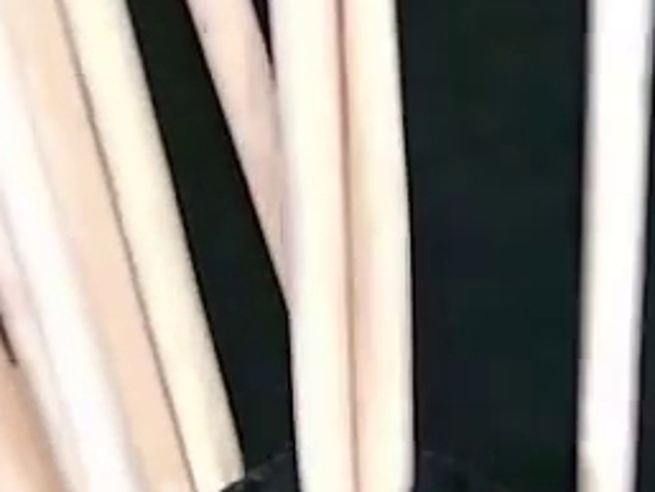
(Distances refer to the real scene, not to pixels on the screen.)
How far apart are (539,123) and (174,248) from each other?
1.63 inches

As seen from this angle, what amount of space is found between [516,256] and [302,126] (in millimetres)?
30

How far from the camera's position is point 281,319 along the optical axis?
128 millimetres

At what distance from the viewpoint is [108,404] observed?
0.400ft

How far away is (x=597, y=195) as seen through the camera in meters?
0.125

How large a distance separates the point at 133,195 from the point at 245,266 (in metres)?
0.014

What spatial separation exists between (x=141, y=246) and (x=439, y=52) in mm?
37

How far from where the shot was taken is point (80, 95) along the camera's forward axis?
121mm

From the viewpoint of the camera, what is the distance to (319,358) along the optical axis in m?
0.118

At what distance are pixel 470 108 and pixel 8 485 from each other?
0.212 feet

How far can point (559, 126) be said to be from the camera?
12.5 cm

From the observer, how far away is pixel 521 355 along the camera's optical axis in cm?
13.0

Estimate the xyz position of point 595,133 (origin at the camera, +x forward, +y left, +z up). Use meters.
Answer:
(0.124, -0.029, 0.012)

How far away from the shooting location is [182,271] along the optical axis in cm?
12.6

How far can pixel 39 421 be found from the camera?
12.9 centimetres

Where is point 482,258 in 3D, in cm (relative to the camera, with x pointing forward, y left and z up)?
(12.8, -1.7, -0.1)

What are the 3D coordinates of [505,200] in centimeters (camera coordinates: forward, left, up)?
(12.7, -2.0, 0.5)

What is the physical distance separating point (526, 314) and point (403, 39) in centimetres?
3.3
